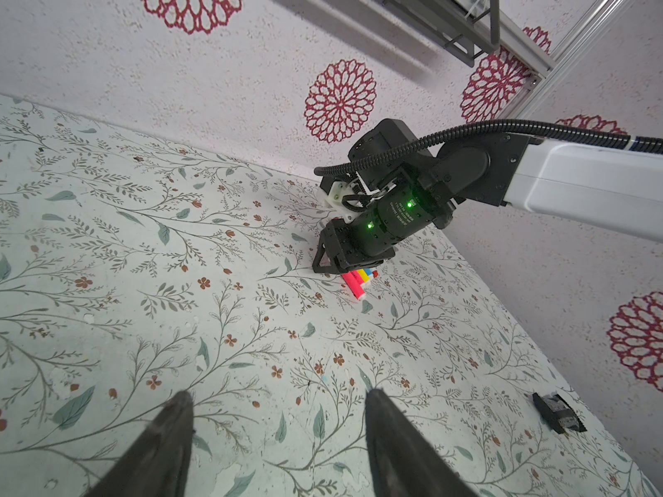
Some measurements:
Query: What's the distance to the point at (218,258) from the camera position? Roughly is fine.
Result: Approximately 15 in
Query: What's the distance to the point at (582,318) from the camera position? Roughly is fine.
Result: Approximately 27 in
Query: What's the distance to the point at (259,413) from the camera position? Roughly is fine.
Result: Approximately 11 in
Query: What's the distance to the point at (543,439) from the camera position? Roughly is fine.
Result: Approximately 19 in
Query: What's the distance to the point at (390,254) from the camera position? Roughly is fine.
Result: Approximately 17 in
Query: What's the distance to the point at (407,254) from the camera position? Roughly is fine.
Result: Approximately 27 in
